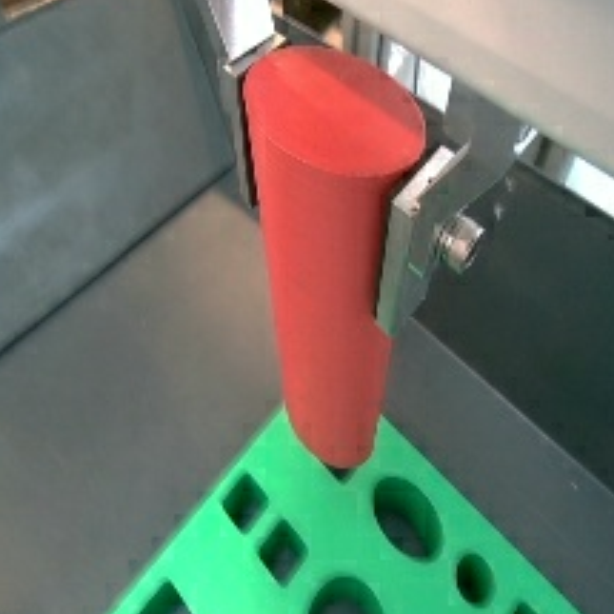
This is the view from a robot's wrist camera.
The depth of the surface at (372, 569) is 30.7 cm.
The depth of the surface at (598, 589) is 34.5 cm.
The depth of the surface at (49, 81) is 48.9 cm.
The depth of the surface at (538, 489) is 38.5 cm.
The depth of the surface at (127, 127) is 53.3 cm.
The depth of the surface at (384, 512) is 37.2 cm.
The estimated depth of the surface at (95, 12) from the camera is 51.4 cm.
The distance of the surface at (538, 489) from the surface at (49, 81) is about 58.2 cm.
